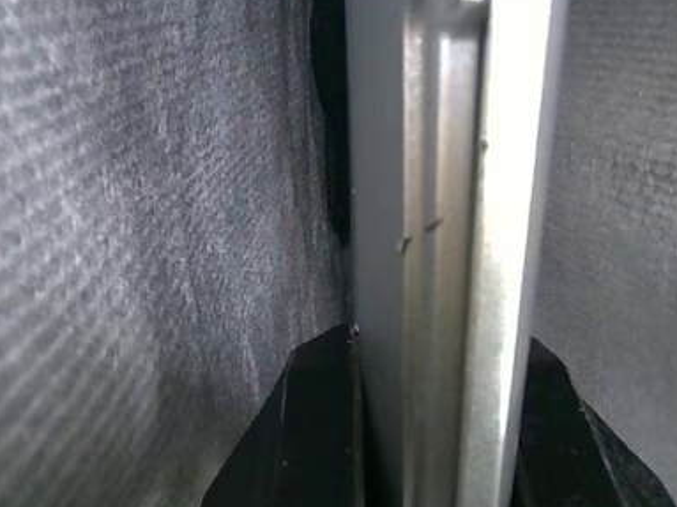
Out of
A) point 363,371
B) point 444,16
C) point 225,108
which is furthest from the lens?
point 225,108

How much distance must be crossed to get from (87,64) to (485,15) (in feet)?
0.136

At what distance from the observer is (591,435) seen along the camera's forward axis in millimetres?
69

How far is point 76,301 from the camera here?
0.072 metres

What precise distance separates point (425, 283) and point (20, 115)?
0.040m

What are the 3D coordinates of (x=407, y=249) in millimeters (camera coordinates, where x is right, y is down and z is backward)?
(6, 0, -59)

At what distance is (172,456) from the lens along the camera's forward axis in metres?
0.092

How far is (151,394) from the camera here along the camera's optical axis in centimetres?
8.6

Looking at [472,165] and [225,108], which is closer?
[472,165]

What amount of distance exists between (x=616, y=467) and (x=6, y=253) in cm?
6.1

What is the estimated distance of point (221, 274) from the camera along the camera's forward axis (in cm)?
11.7

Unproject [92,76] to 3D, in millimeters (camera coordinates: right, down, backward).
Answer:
(-26, -18, -74)

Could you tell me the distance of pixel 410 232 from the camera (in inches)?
2.30

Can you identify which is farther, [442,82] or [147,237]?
[147,237]

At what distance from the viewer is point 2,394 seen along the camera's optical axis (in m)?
0.064

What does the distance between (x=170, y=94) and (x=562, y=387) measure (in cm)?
6.1

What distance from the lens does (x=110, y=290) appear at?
0.078 metres

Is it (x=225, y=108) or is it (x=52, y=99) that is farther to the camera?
(x=225, y=108)

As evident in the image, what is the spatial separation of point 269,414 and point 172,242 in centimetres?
3.2

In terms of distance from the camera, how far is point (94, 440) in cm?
7.6

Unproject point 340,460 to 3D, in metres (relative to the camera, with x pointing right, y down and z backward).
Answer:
(0.000, 0.020, -0.066)

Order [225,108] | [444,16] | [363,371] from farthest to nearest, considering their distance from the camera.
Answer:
[225,108] > [363,371] > [444,16]

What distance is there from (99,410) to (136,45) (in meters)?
0.042
